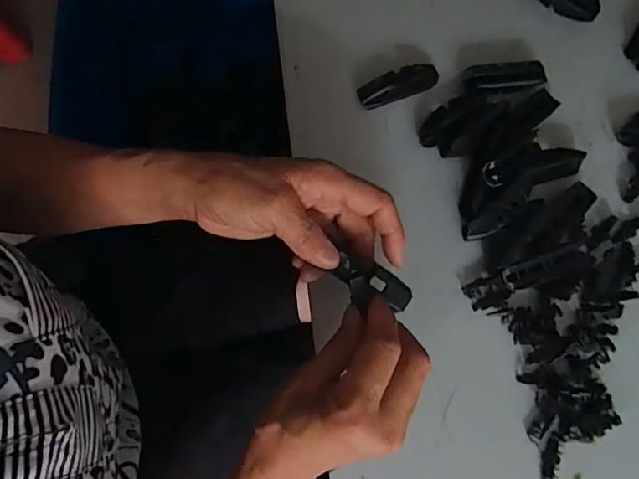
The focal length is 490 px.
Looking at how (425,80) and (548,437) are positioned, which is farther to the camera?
(425,80)

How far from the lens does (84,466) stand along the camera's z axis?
252 millimetres

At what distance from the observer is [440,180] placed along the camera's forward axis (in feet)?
1.330

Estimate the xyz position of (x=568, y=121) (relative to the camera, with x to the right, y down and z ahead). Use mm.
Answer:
(214, -102, 415)

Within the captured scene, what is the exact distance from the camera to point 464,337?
1.223 ft

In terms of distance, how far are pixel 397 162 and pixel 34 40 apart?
3.447 ft

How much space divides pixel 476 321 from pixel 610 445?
128mm

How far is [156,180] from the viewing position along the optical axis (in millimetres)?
305

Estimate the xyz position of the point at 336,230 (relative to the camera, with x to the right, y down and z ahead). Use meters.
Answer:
(0.011, -0.006, 0.327)

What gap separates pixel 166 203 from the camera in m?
0.313

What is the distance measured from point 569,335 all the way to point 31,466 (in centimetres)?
35.0

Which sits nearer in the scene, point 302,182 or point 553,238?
point 302,182

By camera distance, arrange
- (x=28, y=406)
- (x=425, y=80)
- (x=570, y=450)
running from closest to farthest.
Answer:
(x=28, y=406) → (x=570, y=450) → (x=425, y=80)

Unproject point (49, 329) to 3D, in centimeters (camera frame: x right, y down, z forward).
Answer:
(-13.5, 4.5, 24.9)

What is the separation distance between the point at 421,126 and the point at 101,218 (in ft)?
0.851

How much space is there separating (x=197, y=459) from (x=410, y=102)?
14.37 inches

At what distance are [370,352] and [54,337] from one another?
0.534 ft

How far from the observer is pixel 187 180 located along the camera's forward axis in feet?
0.952

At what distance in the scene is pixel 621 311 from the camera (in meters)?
0.373

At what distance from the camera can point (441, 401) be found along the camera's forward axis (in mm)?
361

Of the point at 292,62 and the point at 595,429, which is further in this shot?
the point at 292,62

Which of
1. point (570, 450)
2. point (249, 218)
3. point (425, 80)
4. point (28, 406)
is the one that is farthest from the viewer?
point (425, 80)

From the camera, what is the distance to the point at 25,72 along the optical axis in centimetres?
109.8
